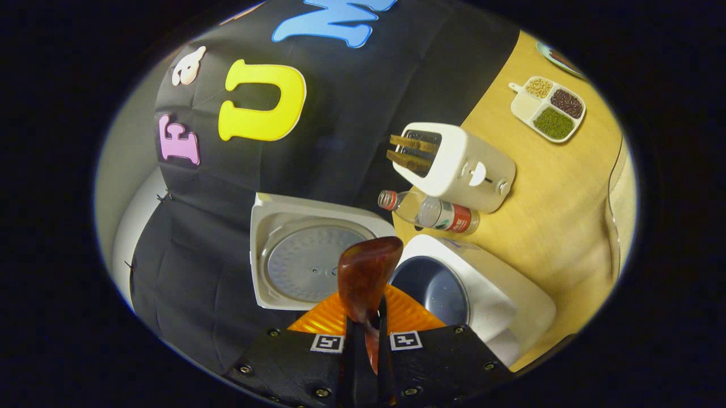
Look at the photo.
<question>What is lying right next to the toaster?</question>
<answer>A clear plastic bottle is lying next to the toaster.</answer>
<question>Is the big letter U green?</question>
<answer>No, it's yellow.</answer>
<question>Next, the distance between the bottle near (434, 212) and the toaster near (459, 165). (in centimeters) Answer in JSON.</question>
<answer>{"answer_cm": 10.1}</answer>
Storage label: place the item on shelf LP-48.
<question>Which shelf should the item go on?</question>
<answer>Shelf LP-48.</answer>
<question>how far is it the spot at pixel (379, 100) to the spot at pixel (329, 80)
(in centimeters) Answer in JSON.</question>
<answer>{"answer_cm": 15.7}</answer>
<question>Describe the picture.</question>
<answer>A gripper holds a shiny reddish-brown object above a table with a toaster holding bread, a bottle, white containers, a divided dish of grains and colourful letters on black cloth.</answer>
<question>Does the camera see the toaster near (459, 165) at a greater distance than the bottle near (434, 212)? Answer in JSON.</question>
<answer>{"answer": false}</answer>
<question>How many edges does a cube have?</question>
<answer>A cube has twelve edges.</answer>
